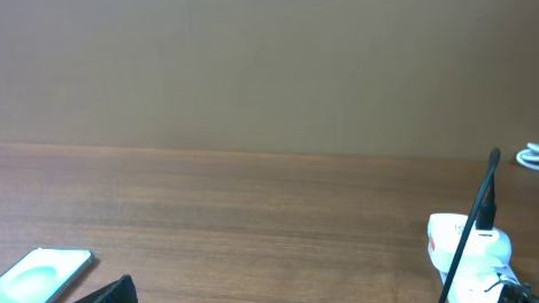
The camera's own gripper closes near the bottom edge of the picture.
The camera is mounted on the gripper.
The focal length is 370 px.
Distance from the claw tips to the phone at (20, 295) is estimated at 377 millimetres.
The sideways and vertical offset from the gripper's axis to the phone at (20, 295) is 274 millimetres to the left and 180 millimetres down.
